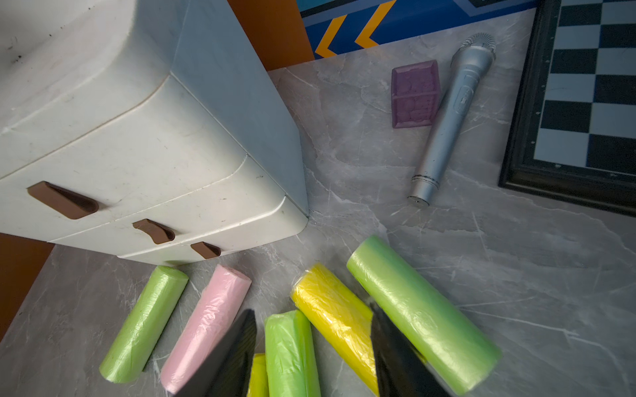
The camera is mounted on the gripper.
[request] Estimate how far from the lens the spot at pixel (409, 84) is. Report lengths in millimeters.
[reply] Approx. 285 millimetres.
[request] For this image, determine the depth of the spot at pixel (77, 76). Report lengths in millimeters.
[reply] Approx. 111 millimetres.
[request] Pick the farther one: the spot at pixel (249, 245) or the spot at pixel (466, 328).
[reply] The spot at pixel (249, 245).
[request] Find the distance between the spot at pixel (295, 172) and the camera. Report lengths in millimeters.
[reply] Approx. 310 millimetres.
